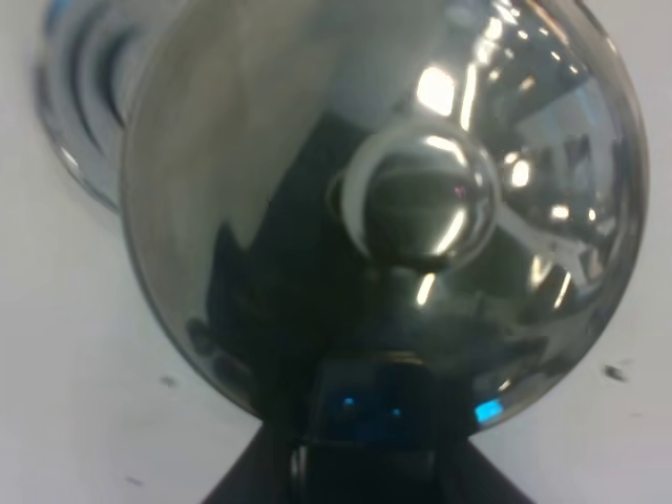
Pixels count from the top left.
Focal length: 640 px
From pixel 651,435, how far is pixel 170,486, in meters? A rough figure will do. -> Estimated: 0.20 meters.
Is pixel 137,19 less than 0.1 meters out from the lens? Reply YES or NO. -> NO
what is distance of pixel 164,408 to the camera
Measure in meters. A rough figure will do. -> Depth: 0.28 meters.
